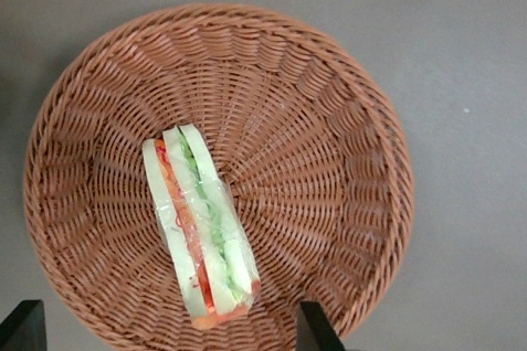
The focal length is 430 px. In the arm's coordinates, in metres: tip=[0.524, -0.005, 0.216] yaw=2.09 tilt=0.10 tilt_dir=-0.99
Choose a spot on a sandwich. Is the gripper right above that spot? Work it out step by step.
Sandwich: pixel (200, 224)
Where the gripper would land: (205, 218)
Gap right in the picture ≈ -0.003 m
Gap up in the picture ≈ -0.004 m
Picture right, in the arm's axes = (cos(yaw), sin(yaw)) = (cos(2.09), sin(2.09)) = (-0.496, 0.868)
Picture up, in the arm's axes = (-sin(yaw), cos(yaw)) = (-0.868, -0.496)
Move = gap right · picture right + gap up · picture up = -0.003 · (-0.496, 0.868) + (-0.004) · (-0.868, -0.496) = (0.005, -0.001) m
Target = tip + move = (0.524, -0.005) + (0.005, -0.001) = (0.529, -0.006) m
Length of the move = √(0.005² + (-0.001)²) = 0.005 m
Lined up (within 0.02 m)? 0.005 < 0.02, so yes
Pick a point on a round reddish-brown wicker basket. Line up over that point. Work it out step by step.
Round reddish-brown wicker basket: pixel (325, 120)
Where the gripper would land: (205, 218)
Gap right in the picture ≈ 0.088 m
Gap up in the picture ≈ 0.059 m
Picture right, in the arm's axes = (cos(yaw), sin(yaw)) = (cos(2.09), sin(2.09)) = (-0.496, 0.868)
Picture up, in the arm's axes = (-sin(yaw), cos(yaw)) = (-0.868, -0.496)
Move = gap right · picture right + gap up · picture up = 0.088 · (-0.496, 0.868) + 0.059 · (-0.868, -0.496) = (-0.095, 0.047) m
Target = tip + move = (0.524, -0.005) + (-0.095, 0.047) = (0.429, 0.042) m
Length of the move = √((-0.095)² + 0.047²) = 0.106 m
Lined up before moving (within 0.02 m)? 0.106 ≥ 0.02, so no
